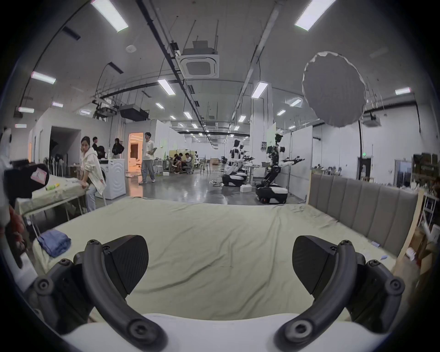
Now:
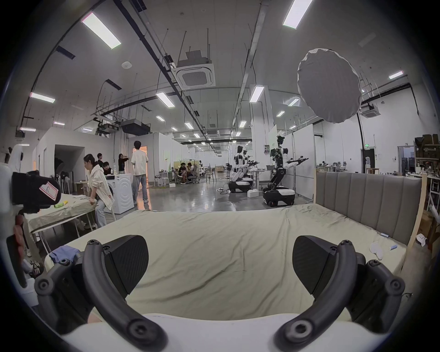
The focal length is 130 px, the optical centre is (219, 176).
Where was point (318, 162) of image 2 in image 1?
[314, 165]
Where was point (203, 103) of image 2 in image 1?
[205, 94]
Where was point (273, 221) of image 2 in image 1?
[264, 218]
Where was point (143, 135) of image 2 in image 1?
[141, 121]
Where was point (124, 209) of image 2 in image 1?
[116, 195]
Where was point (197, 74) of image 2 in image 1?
[202, 64]
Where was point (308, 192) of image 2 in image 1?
[301, 193]
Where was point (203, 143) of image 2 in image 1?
[200, 134]
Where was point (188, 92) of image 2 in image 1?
[190, 82]
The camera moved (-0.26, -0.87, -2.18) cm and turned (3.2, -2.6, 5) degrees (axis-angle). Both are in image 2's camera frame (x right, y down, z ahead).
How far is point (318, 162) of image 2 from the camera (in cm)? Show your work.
Same point in image 1: (314, 165)
Lens distortion: too large to triangulate
Depth by eye ≈ 891.1 cm
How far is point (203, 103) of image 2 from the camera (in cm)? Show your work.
Same point in image 1: (205, 94)
Lens distortion: too large to triangulate
Depth by eye ≈ 757.9 cm
